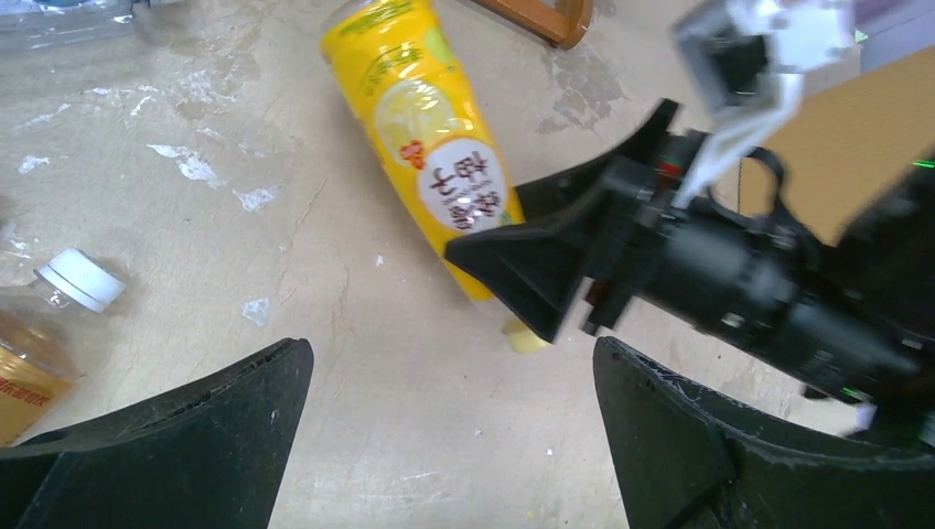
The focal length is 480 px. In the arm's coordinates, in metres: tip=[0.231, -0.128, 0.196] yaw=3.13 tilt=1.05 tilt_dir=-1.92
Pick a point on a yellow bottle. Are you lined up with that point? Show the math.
Yellow bottle: at (404, 85)
Spot straight below the gripper: (320, 334)
Error right in the image: about 0.014 m
Error up in the image: about 0.125 m
Image right, in the arm's axes = (cos(yaw), sin(yaw)) = (cos(3.13), sin(3.13)) = (-1.000, 0.012)
Image up, in the arm's axes = (-sin(yaw), cos(yaw)) = (-0.012, -1.000)
Move = error right * image right + error up * image up = 0.014 * (-1.000, 0.012) + 0.125 * (-0.012, -1.000) = (-0.015, -0.125) m
Goal = tip + move = (0.231, -0.128) + (-0.015, -0.125) = (0.216, -0.253) m
Length of the move = sqrt((-0.015)^2 + (-0.125)^2) = 0.126 m
Lined up (within 0.02 m)? 0.126 >= 0.02, so no
